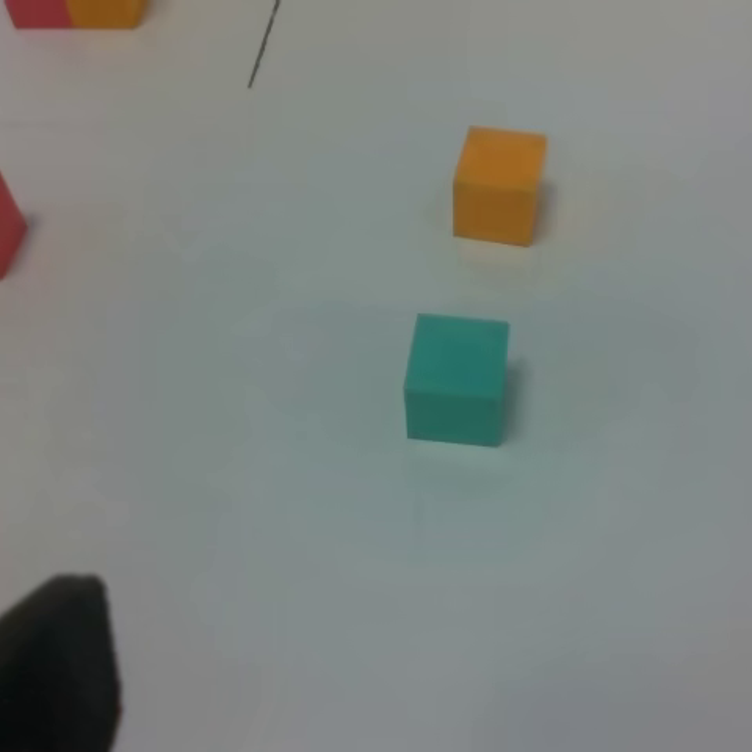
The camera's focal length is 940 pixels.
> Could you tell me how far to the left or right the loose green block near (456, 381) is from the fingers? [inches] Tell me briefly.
Best guess: 0.7 inches to the right.
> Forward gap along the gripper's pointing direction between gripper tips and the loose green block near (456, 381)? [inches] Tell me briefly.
Estimated 10.2 inches.
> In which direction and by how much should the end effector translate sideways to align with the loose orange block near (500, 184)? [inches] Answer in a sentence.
It's 1.7 inches to the right.
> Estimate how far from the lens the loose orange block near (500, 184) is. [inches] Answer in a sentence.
Its depth is about 17.9 inches.
